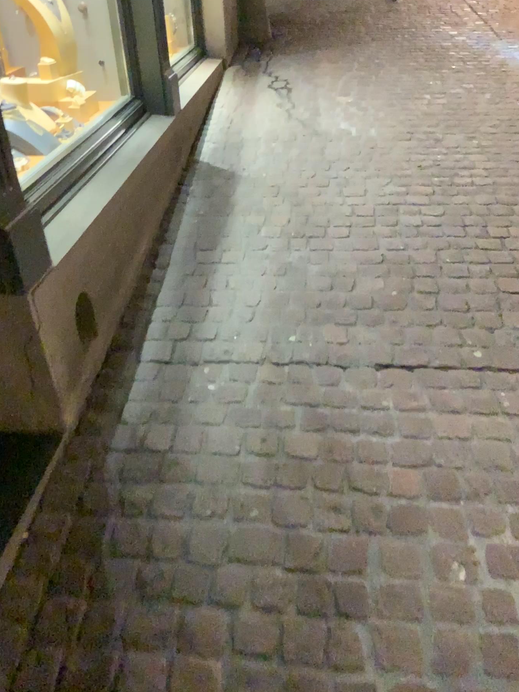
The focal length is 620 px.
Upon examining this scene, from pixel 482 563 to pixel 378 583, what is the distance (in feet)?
0.81

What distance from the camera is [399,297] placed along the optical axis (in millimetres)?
2278

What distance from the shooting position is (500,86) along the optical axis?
4.30m

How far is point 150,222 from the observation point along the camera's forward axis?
2.70m

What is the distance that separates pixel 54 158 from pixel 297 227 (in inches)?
41.3

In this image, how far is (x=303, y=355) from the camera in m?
2.04

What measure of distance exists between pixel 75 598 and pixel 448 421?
1.08 metres

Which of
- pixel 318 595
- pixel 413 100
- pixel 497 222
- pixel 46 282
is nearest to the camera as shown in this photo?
pixel 318 595

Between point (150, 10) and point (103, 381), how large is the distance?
2.01 m

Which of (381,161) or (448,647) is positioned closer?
(448,647)

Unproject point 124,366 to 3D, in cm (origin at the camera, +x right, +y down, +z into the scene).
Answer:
(-45, 7, 205)

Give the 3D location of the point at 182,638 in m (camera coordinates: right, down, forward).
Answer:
(-0.16, 0.61, 1.29)

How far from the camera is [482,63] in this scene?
4.76 m

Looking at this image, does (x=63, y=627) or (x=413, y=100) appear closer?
(x=63, y=627)

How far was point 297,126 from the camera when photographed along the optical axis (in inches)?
149

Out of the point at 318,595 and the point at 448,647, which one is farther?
the point at 318,595

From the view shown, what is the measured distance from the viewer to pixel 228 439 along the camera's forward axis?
176cm

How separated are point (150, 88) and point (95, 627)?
8.48ft

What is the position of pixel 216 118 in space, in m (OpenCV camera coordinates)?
(-0.27, -1.47, 3.96)

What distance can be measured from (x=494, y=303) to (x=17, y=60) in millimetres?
2550

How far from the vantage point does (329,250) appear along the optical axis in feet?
8.40

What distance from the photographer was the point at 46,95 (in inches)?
112

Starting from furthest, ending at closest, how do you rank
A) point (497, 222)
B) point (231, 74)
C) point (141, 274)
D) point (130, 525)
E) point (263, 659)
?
point (231, 74), point (497, 222), point (141, 274), point (130, 525), point (263, 659)
